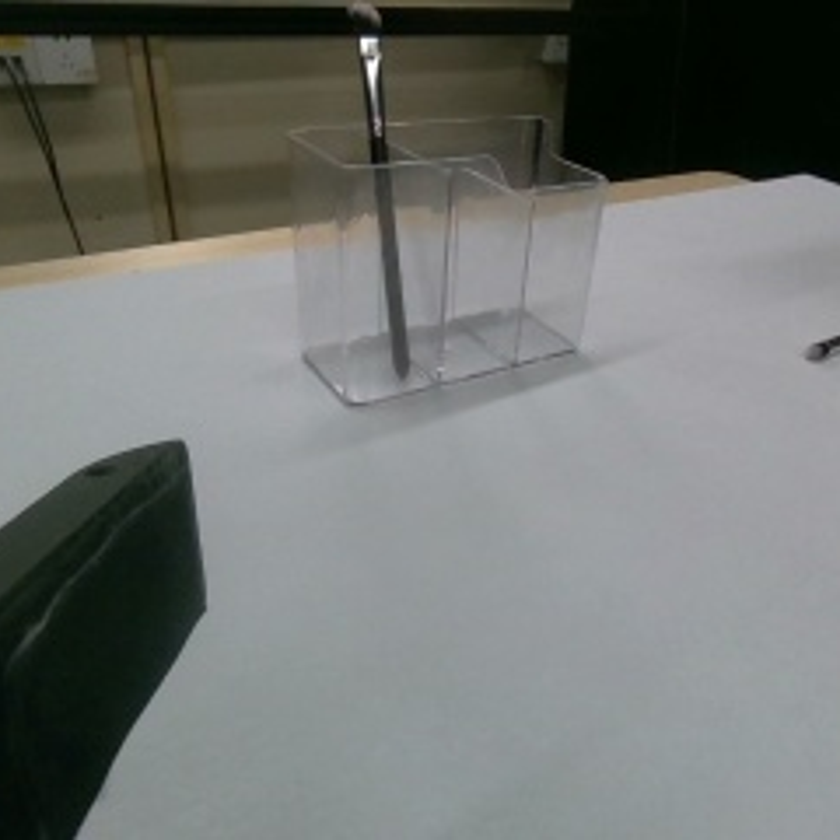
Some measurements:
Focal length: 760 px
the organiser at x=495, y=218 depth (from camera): 0.307 m
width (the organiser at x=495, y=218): 0.132 m
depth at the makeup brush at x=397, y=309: 0.304 m
